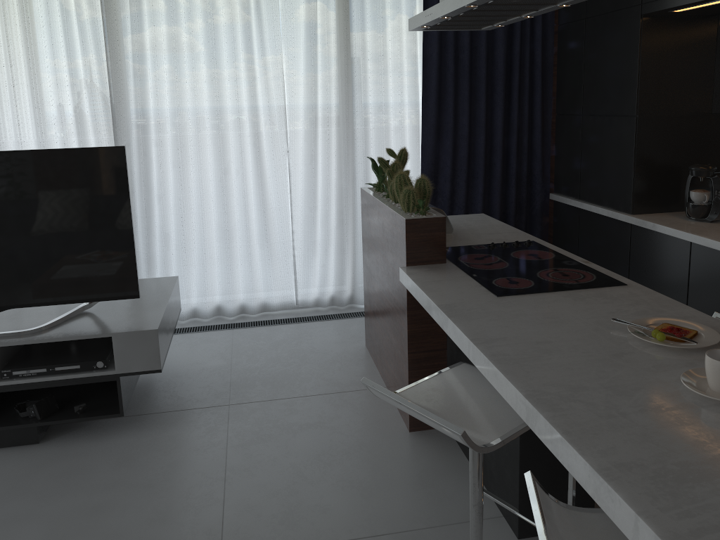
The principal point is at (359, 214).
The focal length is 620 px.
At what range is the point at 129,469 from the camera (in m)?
2.54

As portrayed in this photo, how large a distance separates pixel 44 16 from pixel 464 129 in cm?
279

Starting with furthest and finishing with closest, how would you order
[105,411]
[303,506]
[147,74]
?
[147,74]
[105,411]
[303,506]

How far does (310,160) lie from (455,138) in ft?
3.36

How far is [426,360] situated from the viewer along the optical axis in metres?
2.71

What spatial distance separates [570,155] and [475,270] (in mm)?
2044

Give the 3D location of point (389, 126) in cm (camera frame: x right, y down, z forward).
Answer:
(21, -61, 432)

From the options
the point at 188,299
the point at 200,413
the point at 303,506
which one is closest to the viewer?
the point at 303,506

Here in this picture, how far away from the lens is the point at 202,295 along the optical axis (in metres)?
4.25

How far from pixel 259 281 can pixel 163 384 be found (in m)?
1.17

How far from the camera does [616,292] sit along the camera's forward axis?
7.17 feet

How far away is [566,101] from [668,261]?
140 cm

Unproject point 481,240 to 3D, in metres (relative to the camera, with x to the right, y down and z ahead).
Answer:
(0.60, 0.13, 3.06)

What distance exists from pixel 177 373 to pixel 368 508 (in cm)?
160

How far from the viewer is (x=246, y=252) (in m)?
4.25

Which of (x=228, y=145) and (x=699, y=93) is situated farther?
(x=228, y=145)

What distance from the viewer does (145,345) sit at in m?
2.71

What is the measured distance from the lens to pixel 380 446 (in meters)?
2.65

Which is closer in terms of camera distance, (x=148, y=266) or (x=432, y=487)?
(x=432, y=487)

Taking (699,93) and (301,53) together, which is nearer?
(699,93)

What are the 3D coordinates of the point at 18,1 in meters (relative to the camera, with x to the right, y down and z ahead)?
(-2.06, -1.29, 3.75)

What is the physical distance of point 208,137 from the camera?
4.13 meters

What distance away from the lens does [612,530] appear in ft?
3.87
